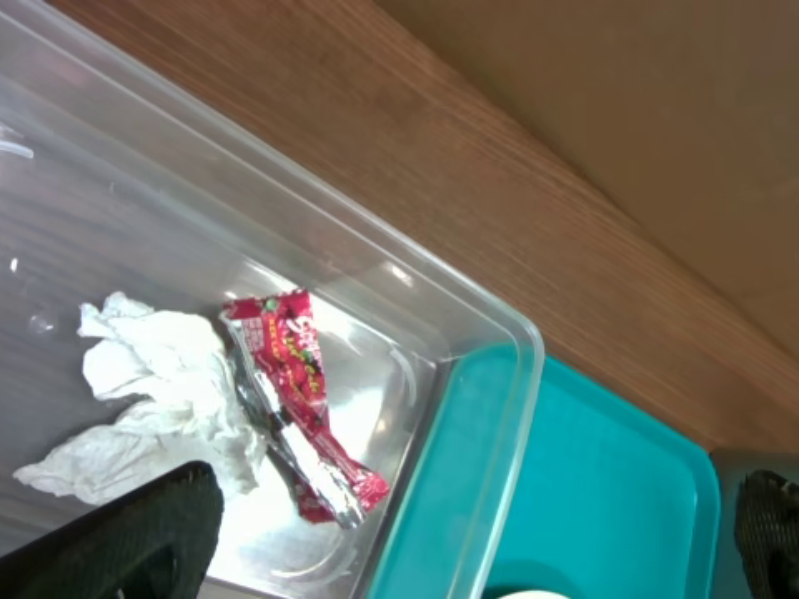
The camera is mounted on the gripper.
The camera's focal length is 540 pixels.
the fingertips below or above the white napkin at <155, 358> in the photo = below
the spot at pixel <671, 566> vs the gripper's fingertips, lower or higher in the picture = lower
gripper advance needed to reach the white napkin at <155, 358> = 16 centimeters
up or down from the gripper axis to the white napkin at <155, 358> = down
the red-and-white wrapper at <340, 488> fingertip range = 21 centimeters
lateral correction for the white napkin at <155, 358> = left
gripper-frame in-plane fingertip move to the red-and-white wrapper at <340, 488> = 7 centimeters to the left, 14 centimeters down
